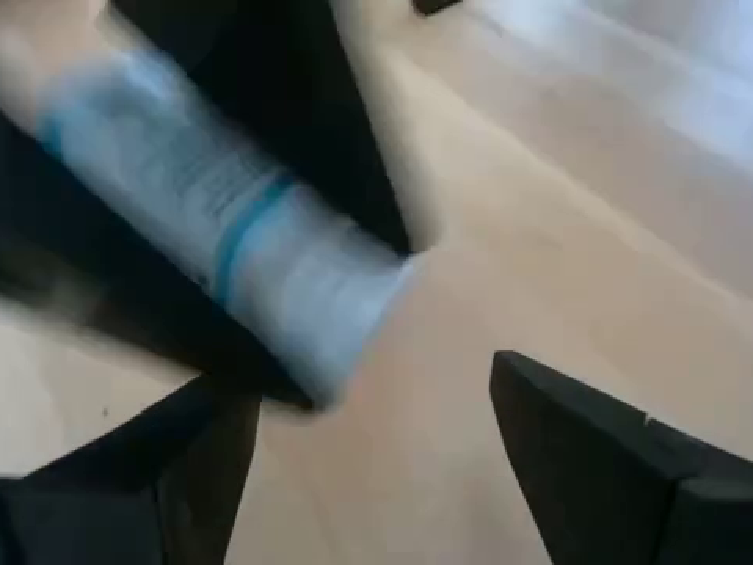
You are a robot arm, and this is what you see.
<question>Gripper-to-toppled white bottle at (280, 258) alignment offset, please.
A) 20 millimeters to the left, 28 millimeters down B) 20 millimeters to the left, 28 millimeters up</question>
<answer>B</answer>
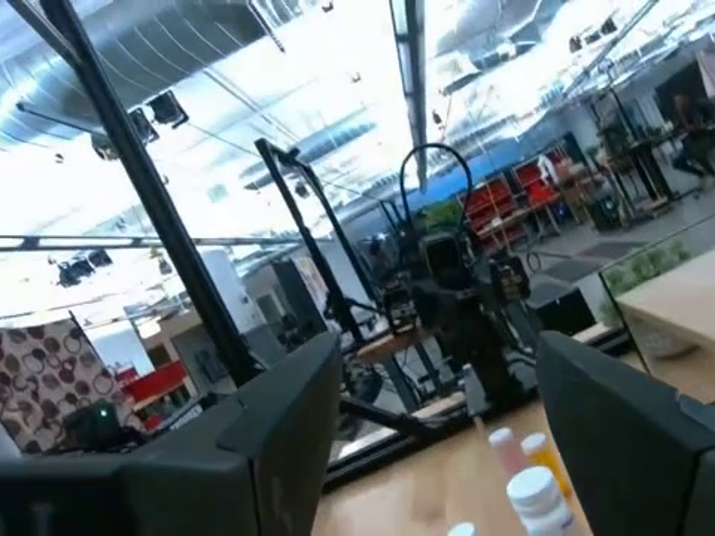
<question>Gripper-to-white bottle at (535, 498) alignment offset, please.
A) 89 millimeters to the left, 231 millimeters down B) 89 millimeters to the right, 231 millimeters up C) 89 millimeters to the left, 231 millimeters up D) 89 millimeters to the right, 231 millimeters down</question>
<answer>D</answer>
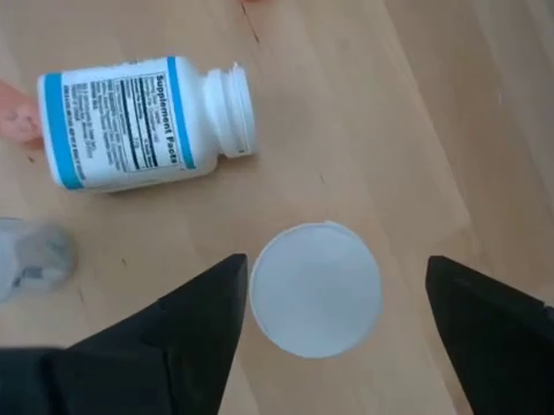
<question>Gripper-to-white bottle at (144, 119) alignment offset, please.
A) 73 millimeters to the right, 36 millimeters down B) 73 millimeters to the left, 36 millimeters down C) 73 millimeters to the right, 36 millimeters up D) 73 millimeters to the left, 36 millimeters up</question>
<answer>D</answer>
